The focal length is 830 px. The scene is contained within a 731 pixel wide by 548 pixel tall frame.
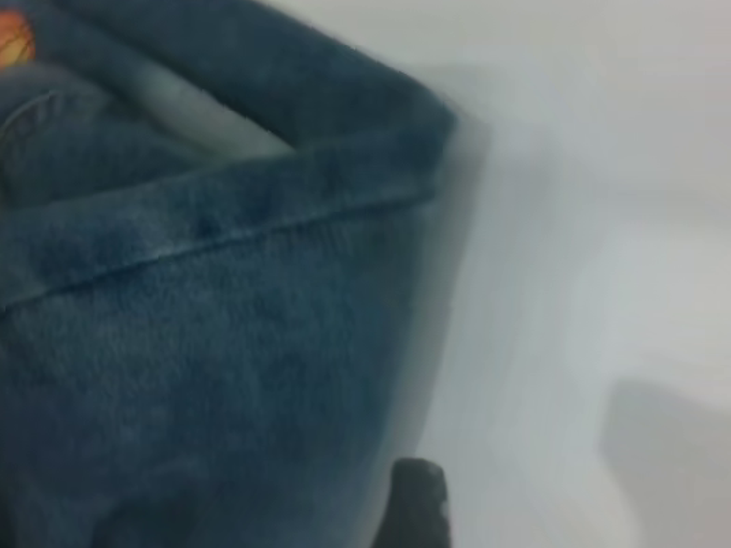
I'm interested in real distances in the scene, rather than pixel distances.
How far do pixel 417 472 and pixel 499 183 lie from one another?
139mm

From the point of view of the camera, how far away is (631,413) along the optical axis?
0.223 metres

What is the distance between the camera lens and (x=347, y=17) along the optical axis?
0.273 m

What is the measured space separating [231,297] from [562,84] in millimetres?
111

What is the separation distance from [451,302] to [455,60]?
0.073m

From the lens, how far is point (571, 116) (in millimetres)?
237

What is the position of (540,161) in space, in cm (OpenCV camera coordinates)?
(5.0, -3.2, 23.9)

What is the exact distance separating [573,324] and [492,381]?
0.028 m

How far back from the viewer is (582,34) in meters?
0.238

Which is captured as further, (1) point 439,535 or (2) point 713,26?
(2) point 713,26

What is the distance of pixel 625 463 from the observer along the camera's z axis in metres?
0.223

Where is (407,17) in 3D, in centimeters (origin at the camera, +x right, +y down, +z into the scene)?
(1.3, -8.0, 26.3)

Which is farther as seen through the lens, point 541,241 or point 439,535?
point 541,241

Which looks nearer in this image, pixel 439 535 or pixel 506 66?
pixel 439 535

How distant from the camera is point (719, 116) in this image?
22.1 cm

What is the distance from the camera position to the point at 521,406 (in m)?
0.235

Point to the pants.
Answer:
(191, 312)

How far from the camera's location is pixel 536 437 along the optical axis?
233 millimetres
